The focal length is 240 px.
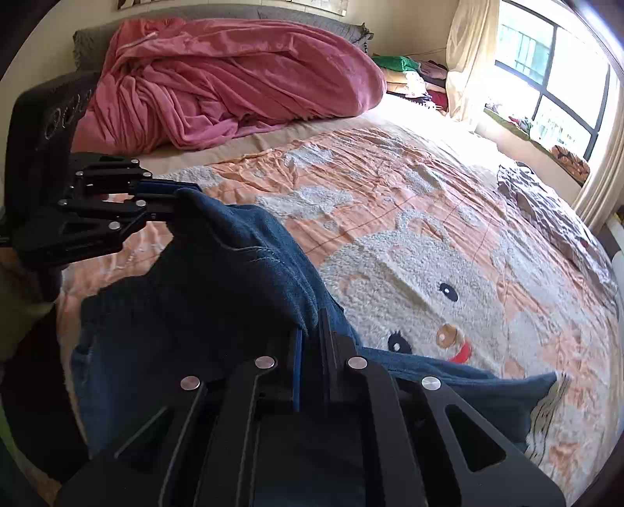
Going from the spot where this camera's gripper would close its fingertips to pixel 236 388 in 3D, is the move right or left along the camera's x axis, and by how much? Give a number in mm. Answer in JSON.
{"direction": "left", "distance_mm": 23}

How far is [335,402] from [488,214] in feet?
1.822

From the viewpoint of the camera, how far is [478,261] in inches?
12.35

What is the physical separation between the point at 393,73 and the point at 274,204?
1.946 metres

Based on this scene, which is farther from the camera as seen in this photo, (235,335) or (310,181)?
(310,181)

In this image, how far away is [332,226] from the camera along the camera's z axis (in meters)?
0.319

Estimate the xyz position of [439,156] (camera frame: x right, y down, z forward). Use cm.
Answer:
(40.0, -31.1, 61.7)

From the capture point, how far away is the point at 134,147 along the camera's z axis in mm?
417

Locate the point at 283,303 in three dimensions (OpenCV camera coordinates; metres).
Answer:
(-0.012, 0.021, 0.107)

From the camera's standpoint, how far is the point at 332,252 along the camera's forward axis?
286 millimetres

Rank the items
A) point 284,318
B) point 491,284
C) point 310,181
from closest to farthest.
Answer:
point 284,318, point 491,284, point 310,181

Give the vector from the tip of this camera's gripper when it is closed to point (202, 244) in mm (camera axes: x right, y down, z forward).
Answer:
(-71, -44, 16)

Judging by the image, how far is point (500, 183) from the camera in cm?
58.2

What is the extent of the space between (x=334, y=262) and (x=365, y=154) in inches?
14.34

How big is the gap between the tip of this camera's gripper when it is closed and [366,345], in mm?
107

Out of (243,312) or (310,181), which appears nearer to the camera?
(243,312)

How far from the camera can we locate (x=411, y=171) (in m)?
0.495

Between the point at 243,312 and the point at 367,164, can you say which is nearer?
the point at 243,312

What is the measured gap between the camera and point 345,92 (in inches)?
23.66

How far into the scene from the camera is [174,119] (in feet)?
1.365

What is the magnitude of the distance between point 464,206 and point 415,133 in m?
0.477

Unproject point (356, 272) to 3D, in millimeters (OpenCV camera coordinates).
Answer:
(53, 18, 271)

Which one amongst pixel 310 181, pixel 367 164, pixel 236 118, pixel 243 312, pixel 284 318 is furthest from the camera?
pixel 236 118

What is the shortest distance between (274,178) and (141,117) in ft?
1.211

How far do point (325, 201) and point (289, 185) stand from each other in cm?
7.2

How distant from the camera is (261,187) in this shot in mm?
368

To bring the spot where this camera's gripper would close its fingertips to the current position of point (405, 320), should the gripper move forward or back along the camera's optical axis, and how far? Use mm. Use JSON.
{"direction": "forward", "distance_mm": 104}
